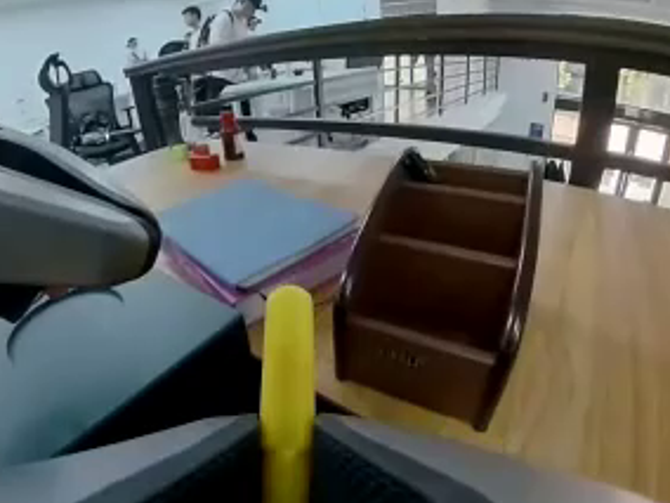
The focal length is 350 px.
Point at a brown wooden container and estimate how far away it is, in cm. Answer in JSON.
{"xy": [442, 275], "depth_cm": 20.9}
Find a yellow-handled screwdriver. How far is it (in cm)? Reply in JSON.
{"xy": [286, 407], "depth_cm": 10.9}
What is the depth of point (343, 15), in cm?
473.4
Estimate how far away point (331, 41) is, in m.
0.730
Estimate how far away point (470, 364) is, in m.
0.172
